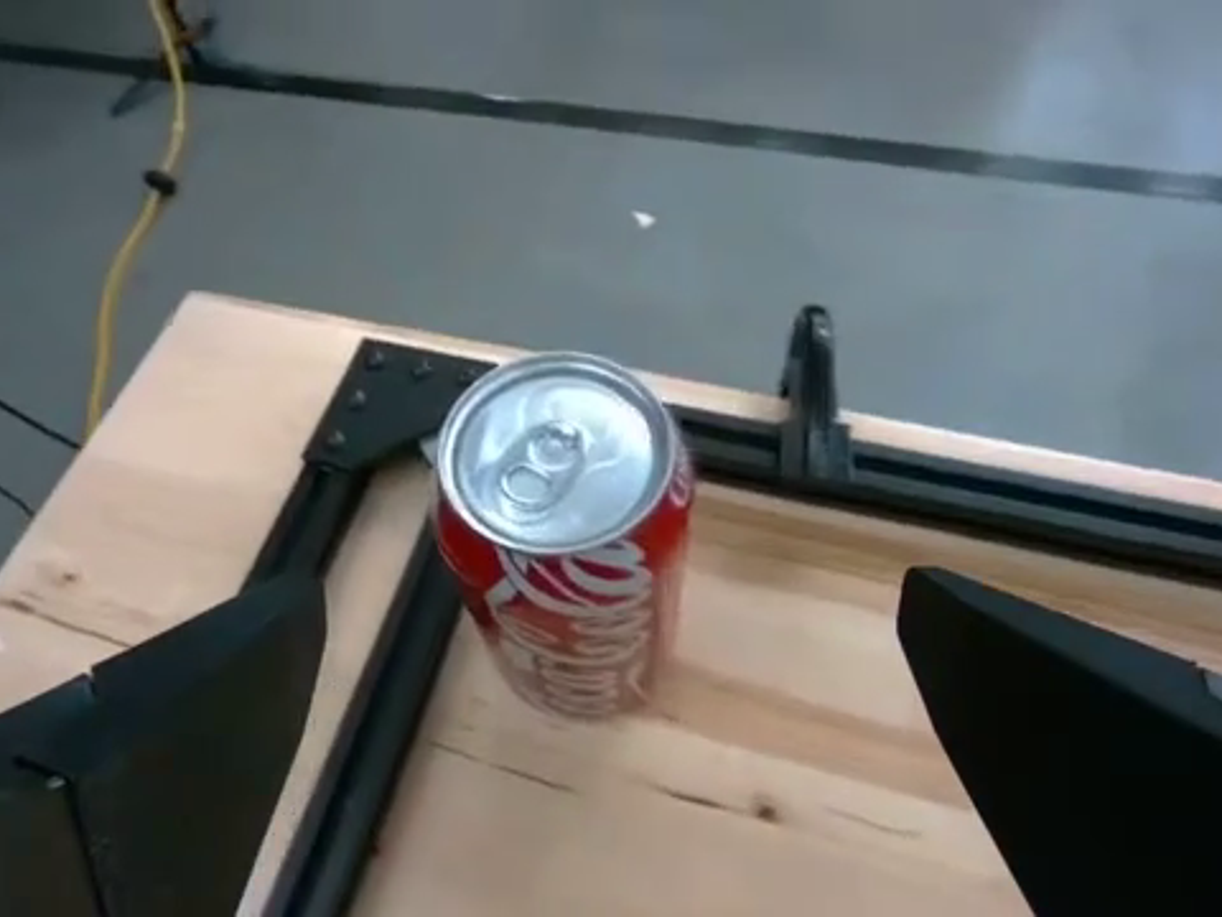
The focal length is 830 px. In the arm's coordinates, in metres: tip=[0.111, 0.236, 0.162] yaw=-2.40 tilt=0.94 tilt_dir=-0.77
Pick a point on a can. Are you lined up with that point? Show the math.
Can: pixel (566, 467)
Where the gripper would land if lowered straight down: (623, 845)
Gap right in the picture ≈ -0.010 m
Gap up in the picture ≈ 0.059 m
Picture right, in the arm's axes = (cos(yaw), sin(yaw)) = (cos(-2.40), sin(-2.40)) = (-0.737, -0.675)
Picture up, in the arm's axes = (-sin(yaw), cos(yaw)) = (0.675, -0.737)
Move = gap right × picture right + gap up × picture up = -0.010 × (-0.737, -0.675) + 0.059 × (0.675, -0.737) = (0.047, -0.037) m
Goal = tip + move = (0.111, 0.236) + (0.047, -0.037) = (0.158, 0.199) m
Length of the move = √(0.047² + (-0.037)²) = 0.060 m
Lined up (within 0.02 m)? 0.060 ≥ 0.02, so no
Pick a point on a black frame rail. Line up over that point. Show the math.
Black frame rail: pixel (798, 459)
Where the gripper would land if lowered straight down: (623, 845)
Gap right in the picture ≈ 0.070 m
Gap up in the picture ≈ 0.124 m
Picture right, in the arm's axes = (cos(yaw), sin(yaw)) = (cos(-2.40), sin(-2.40)) = (-0.737, -0.675)
Picture up, in the arm's axes = (-sin(yaw), cos(yaw)) = (0.675, -0.737)
Move = gap right × picture right + gap up × picture up = 0.070 × (-0.737, -0.675) + 0.124 × (0.675, -0.737) = (0.032, -0.139) m
Goal = tip + move = (0.111, 0.236) + (0.032, -0.139) = (0.143, 0.097) m
Length of the move = √(0.032² + (-0.139)²) = 0.143 m
Lined up before the move (within 0.02 m)? 0.143 ≥ 0.02, so no
